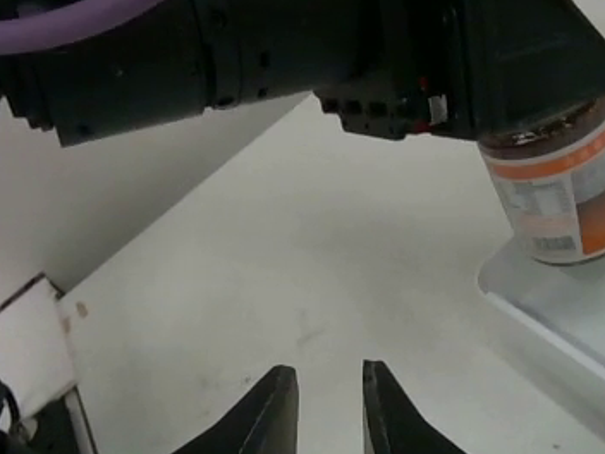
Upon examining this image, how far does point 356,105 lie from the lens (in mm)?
267

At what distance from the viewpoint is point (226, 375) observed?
0.457 metres

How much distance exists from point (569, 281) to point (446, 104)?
179 millimetres

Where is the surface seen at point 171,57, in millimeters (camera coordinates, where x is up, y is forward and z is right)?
(49, 207, -38)

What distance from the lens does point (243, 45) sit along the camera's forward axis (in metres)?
0.214

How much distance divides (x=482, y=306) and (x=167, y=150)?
0.436m

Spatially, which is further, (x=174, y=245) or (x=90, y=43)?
(x=174, y=245)

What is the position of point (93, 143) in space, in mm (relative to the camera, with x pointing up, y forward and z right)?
(80, 690, -204)

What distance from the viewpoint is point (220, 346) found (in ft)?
1.582

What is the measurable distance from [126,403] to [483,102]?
0.376 m

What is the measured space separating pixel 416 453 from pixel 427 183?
1.369 feet

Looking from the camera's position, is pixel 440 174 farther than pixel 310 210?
No

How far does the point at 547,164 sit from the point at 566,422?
126 mm

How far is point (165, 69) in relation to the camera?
208 mm

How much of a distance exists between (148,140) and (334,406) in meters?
0.415

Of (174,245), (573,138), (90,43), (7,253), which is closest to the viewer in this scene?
(90,43)

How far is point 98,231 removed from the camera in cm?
72.2

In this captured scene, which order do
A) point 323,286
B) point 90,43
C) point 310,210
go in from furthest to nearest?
point 310,210, point 323,286, point 90,43

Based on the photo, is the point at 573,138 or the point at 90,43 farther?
the point at 573,138

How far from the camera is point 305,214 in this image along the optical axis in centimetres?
54.7

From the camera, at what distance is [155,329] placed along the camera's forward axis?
54.2 cm

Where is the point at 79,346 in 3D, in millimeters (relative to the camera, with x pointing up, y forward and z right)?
(-102, 581, -188)

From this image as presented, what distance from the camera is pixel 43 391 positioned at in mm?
554
